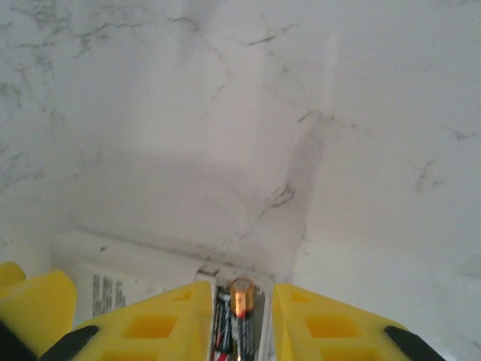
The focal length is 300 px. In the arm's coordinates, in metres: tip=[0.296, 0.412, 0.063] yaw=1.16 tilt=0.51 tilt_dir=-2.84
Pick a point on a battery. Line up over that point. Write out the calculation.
Battery: pixel (241, 286)
Spot straight below the gripper: (278, 255)
Error right in the picture ~ -0.014 m
Error up in the picture ~ -0.011 m
Picture right, in the arm's axes = (cos(yaw), sin(yaw)) = (cos(1.16), sin(1.16)) = (0.399, 0.917)
Picture up, in the arm's axes = (-sin(yaw), cos(yaw)) = (-0.917, 0.399)
Move = error right * picture right + error up * picture up = -0.014 * (0.399, 0.917) + (-0.011) * (-0.917, 0.399) = (0.005, -0.017) m
Goal = tip + move = (0.296, 0.412) + (0.005, -0.017) = (0.301, 0.395) m
Length of the move = sqrt(0.005**2 + (-0.017)**2) = 0.018 m
Lined up to begin with (within 0.02 m)? 0.018 < 0.02, so yes
